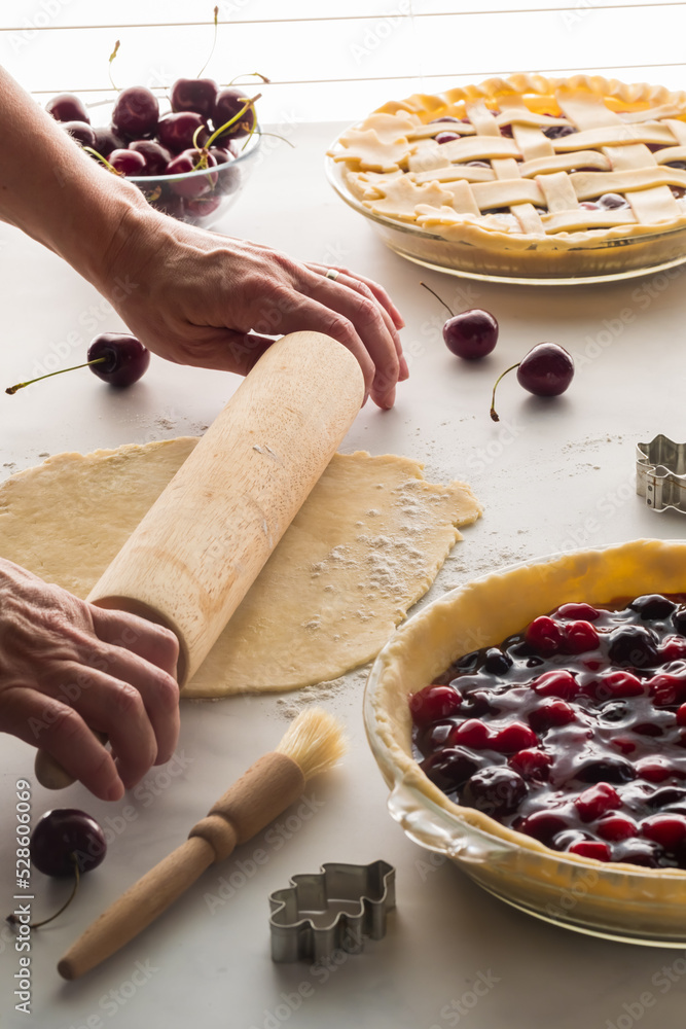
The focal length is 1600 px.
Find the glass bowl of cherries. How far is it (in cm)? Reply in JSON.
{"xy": [174, 144], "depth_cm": 103.8}
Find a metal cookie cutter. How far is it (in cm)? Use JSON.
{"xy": [331, 911], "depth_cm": 59.4}
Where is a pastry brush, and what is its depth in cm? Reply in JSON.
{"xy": [214, 836], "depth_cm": 60.7}
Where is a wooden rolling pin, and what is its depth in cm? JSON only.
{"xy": [233, 499], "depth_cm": 72.5}
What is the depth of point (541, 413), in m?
0.864
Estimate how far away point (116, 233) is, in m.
0.846
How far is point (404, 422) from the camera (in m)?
0.867
